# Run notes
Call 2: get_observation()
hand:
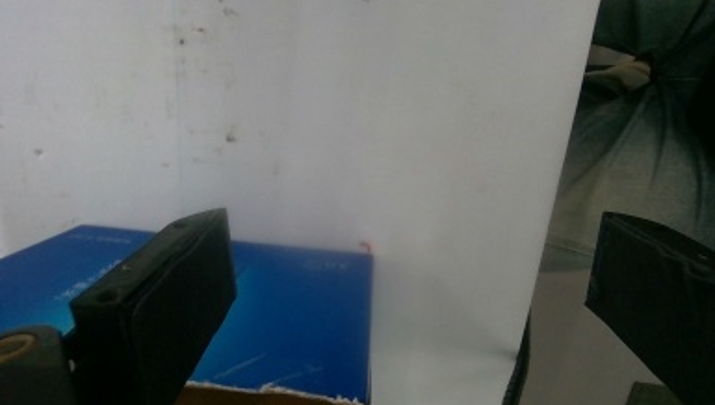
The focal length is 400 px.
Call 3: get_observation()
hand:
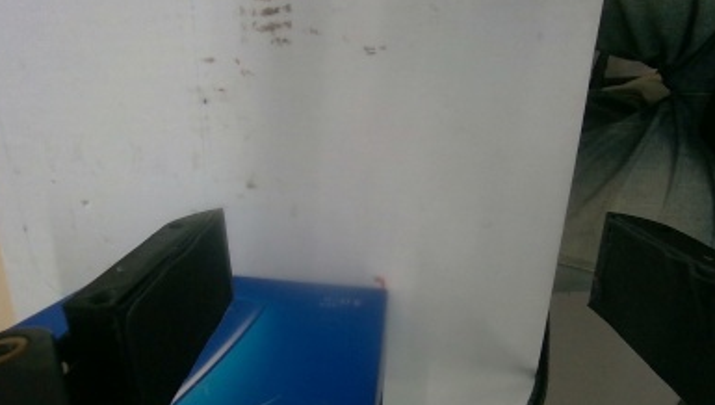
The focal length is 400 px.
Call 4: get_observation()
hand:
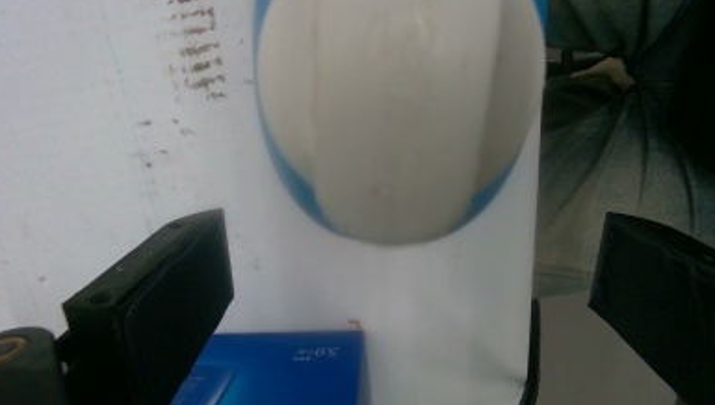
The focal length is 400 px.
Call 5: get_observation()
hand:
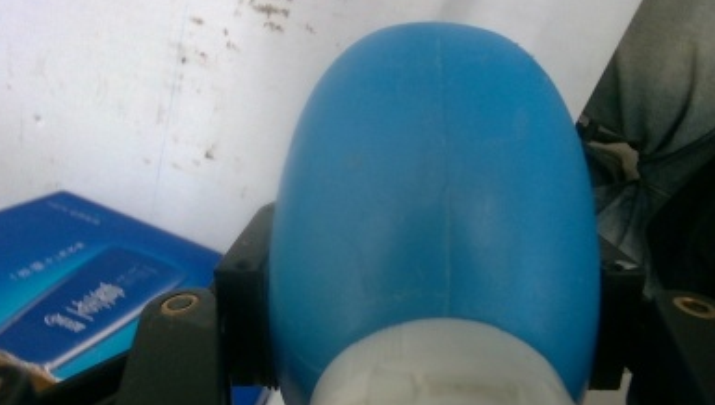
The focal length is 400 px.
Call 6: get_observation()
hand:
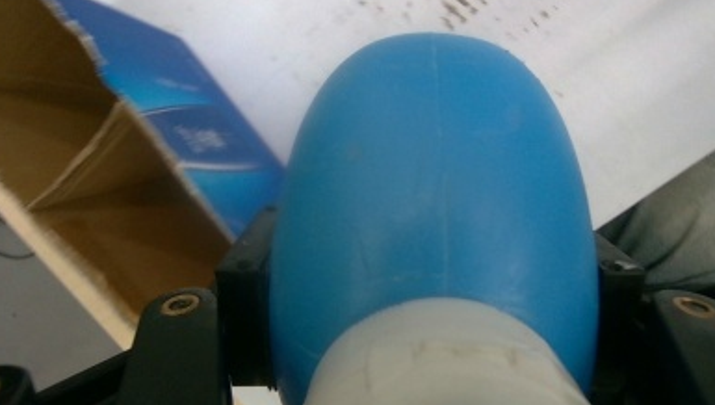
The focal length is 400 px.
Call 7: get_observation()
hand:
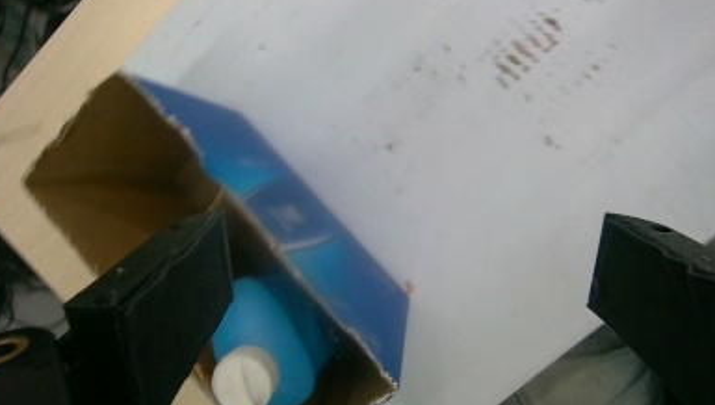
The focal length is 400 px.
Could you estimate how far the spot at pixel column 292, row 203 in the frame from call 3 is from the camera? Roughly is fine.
Roughly 34 cm.
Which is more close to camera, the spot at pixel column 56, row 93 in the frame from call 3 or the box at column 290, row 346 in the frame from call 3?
The box at column 290, row 346 in the frame from call 3 is nearer the lens.
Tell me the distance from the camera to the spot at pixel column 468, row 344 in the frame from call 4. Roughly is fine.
It's 34 cm away.
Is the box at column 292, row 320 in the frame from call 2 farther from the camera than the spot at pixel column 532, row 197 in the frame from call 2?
no
